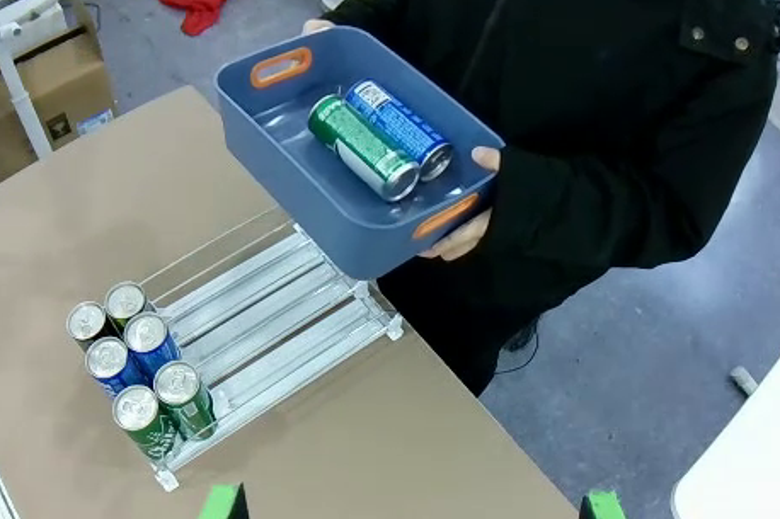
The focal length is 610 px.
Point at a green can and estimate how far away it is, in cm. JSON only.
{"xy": [390, 172], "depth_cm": 60.9}
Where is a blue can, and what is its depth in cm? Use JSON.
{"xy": [412, 135], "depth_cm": 62.6}
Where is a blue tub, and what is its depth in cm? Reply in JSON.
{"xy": [269, 89], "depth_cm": 66.0}
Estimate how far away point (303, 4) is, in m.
2.62
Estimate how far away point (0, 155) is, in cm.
177.7
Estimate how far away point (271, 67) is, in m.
0.65
